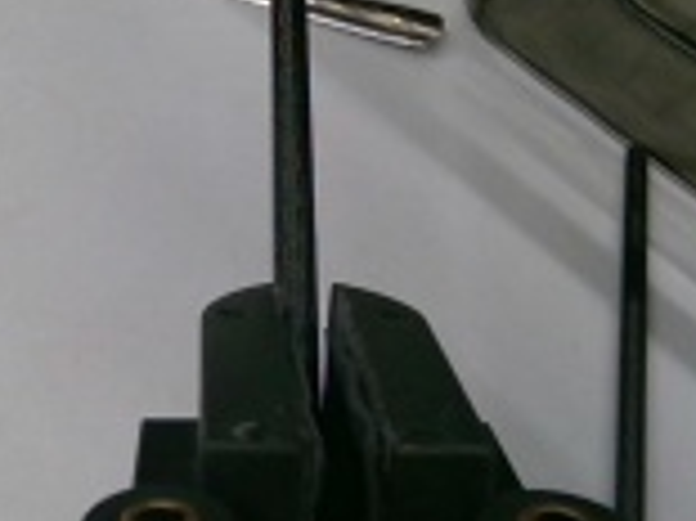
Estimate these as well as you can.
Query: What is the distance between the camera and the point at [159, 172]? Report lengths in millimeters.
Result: Looks like 208 millimeters.
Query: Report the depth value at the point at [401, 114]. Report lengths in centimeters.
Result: 21.6 centimeters or so.
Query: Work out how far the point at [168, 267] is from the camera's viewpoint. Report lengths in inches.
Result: About 7.7 inches from the camera.
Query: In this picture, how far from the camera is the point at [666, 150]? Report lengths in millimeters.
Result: 204 millimeters, roughly.
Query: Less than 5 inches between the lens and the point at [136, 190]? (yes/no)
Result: no
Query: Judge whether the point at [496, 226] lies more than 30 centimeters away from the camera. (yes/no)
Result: no
